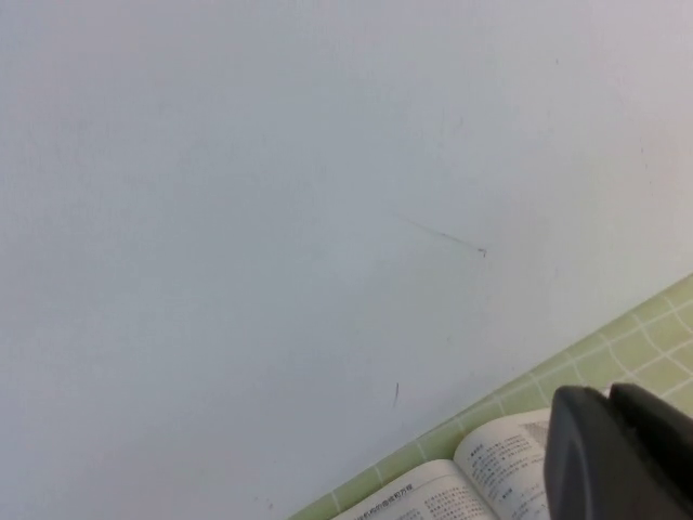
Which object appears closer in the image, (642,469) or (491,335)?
(642,469)

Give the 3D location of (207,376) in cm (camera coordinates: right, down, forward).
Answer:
(-10.3, 8.2, 49.7)

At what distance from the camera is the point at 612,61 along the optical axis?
1.774 feet

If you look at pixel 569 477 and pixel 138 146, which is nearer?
pixel 569 477

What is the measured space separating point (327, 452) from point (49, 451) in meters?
0.249

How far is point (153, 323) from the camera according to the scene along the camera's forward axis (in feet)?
1.474

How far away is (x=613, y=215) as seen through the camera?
0.657m

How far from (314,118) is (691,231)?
524 millimetres

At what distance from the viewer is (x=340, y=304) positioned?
0.530 m

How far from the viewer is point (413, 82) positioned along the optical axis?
0.457 m

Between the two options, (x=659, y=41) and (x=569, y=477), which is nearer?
(x=569, y=477)

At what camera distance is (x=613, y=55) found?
53.8cm

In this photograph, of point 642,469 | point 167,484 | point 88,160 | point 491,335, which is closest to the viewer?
point 642,469

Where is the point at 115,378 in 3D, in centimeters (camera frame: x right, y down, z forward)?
(-15.7, 7.6, 45.6)

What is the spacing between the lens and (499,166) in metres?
0.542

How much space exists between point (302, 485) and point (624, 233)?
41.3 centimetres

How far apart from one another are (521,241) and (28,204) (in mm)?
415

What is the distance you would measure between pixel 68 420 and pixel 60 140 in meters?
0.202

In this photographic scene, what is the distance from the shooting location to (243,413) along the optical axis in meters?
0.534

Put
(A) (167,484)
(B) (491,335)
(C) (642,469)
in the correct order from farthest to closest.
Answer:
1. (B) (491,335)
2. (A) (167,484)
3. (C) (642,469)

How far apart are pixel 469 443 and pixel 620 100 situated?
1.137 feet

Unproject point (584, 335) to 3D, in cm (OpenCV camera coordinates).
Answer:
(27.3, 7.5, 74.3)

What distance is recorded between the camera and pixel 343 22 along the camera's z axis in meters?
0.408
